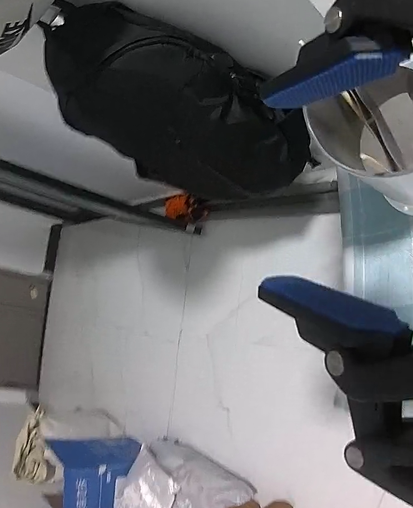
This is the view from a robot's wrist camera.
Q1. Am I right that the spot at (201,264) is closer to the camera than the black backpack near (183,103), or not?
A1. No.

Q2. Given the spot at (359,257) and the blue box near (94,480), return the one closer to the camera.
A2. The spot at (359,257).

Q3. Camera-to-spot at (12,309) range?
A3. 2.03 m.

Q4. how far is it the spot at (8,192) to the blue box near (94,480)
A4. 1.60 m.

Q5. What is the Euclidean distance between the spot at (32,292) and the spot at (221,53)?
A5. 2.17 m.

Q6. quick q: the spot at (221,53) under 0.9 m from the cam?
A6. Yes.

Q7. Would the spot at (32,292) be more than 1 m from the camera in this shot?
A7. Yes.

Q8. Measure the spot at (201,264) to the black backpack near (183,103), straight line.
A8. 0.80 m.

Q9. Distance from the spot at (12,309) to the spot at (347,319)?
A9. 2.39 m.

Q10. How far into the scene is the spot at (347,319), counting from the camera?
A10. 0.09 m.

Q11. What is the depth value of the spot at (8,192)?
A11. 1.75 m.

